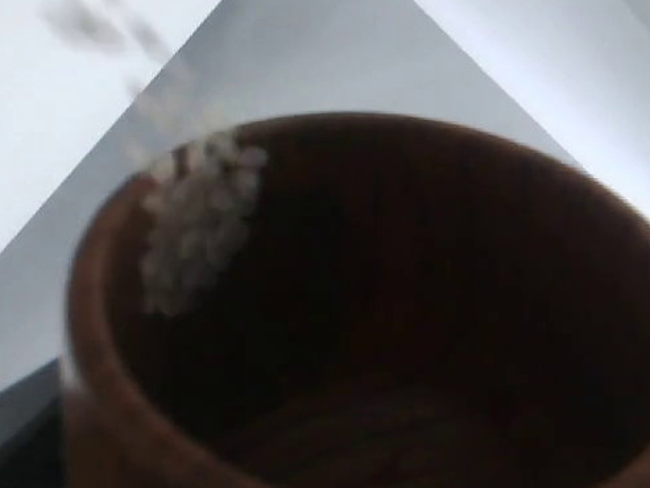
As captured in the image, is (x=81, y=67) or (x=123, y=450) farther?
(x=81, y=67)

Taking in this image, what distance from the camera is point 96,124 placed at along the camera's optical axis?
343mm

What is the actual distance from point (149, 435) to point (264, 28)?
363 mm

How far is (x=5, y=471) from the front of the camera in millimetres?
74

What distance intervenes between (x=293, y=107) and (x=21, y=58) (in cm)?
17.4

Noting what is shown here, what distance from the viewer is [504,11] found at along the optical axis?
1.077ft

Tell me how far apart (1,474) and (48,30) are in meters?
0.216

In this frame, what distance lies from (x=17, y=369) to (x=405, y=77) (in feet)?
1.003

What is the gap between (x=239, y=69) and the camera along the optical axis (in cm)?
39.7

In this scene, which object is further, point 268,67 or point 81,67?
point 268,67

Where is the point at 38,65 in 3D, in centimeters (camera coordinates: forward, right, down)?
(26.3, -11.4, -7.1)

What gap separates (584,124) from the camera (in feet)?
1.111

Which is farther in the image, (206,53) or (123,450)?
(206,53)

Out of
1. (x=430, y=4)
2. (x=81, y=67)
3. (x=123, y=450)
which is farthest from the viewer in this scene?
(x=430, y=4)

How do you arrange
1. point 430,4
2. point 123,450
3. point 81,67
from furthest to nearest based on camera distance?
point 430,4
point 81,67
point 123,450

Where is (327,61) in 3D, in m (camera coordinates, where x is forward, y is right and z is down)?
(0.388, 0.002, -0.110)

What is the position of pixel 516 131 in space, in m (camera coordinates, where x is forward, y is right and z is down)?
(0.369, 0.110, -0.065)

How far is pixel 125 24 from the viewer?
285 millimetres

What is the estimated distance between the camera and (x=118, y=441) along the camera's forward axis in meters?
0.064

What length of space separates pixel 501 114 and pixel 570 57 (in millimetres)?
52

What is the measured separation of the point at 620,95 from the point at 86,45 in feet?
0.842

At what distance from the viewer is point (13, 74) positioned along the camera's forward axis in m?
0.255

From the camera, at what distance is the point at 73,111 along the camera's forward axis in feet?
1.025
